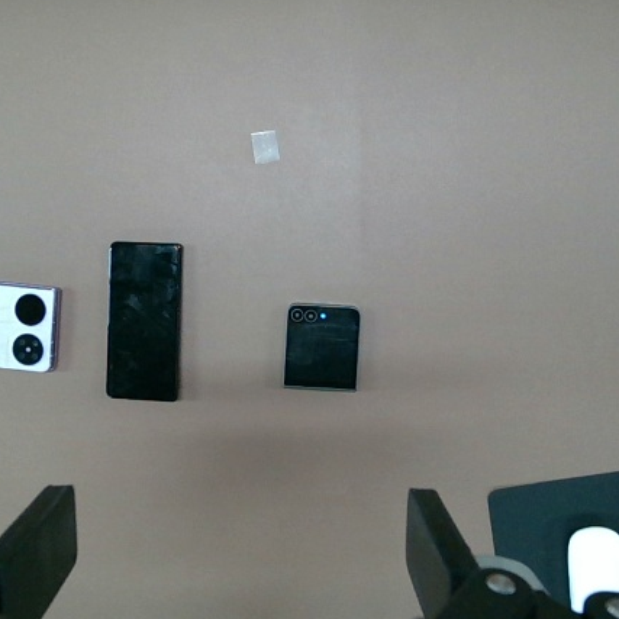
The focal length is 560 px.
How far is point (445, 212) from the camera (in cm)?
54.1
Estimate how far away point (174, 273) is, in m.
0.55
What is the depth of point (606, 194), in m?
0.53
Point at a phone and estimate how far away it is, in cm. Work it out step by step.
Location: (147, 271)
Edge pixels: (142, 398), (146, 242)
Apparent size = √((146 - 142)² + (398 - 242)²) = 156 px
True size ≈ 15.6 cm
Depth = focal length · true size / apparent size = 560 · 15.6 / 156 = 56.0 cm
